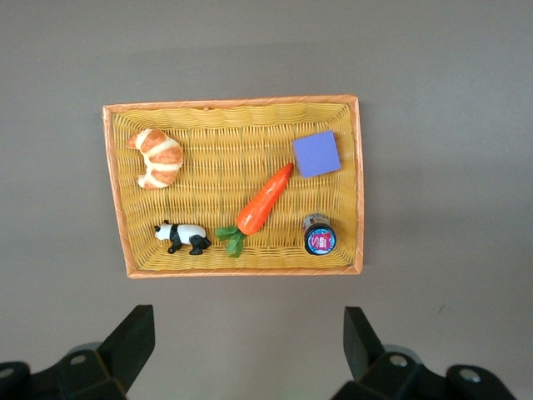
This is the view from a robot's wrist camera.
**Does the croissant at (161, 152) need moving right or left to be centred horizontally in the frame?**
Right.

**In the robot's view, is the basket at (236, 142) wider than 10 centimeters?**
Yes.

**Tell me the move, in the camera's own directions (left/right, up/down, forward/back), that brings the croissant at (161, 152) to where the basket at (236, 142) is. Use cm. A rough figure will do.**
Right: 11 centimeters, then up: 2 centimeters, then forward: 4 centimeters.

